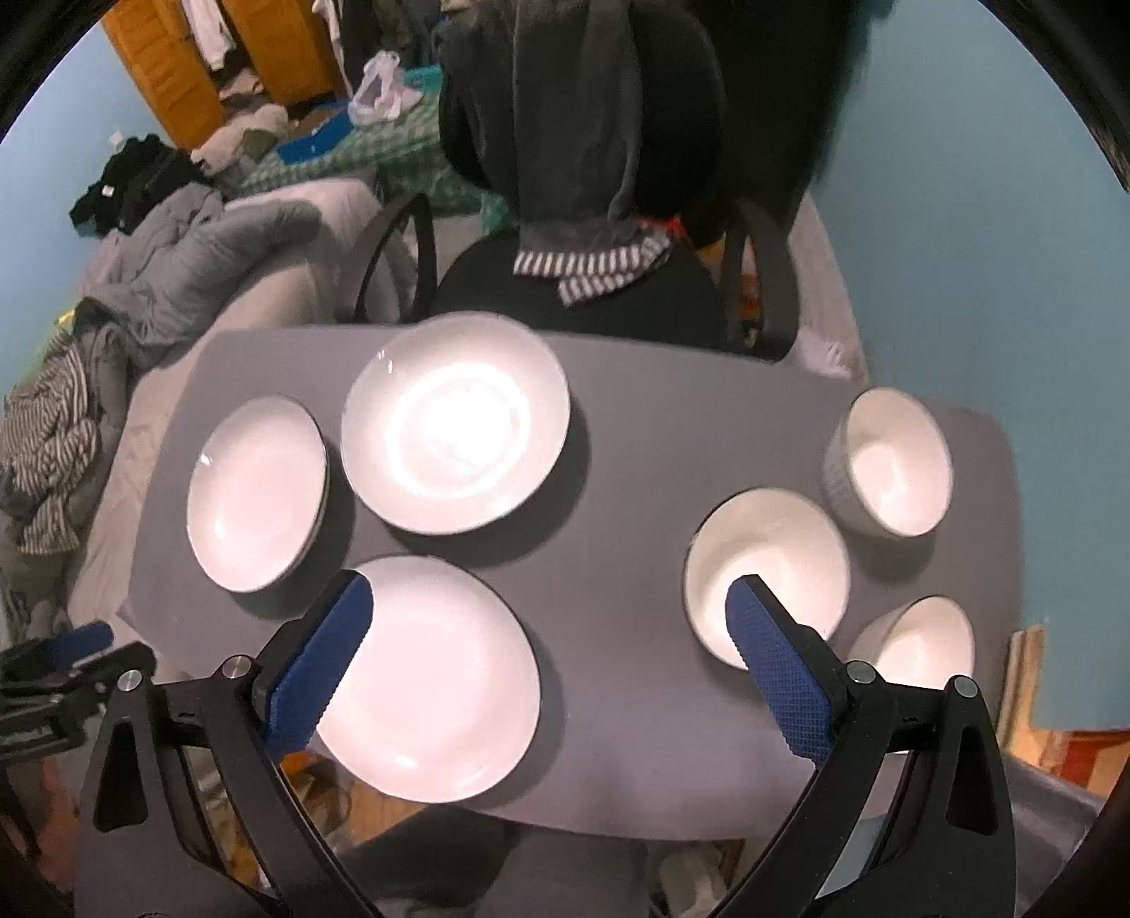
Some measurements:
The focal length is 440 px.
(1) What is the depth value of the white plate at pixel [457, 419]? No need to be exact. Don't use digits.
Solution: Thirty-three centimetres
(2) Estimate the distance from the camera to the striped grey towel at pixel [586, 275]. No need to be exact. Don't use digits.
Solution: Sixty-five centimetres
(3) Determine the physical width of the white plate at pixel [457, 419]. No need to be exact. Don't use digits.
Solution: Eighteen centimetres
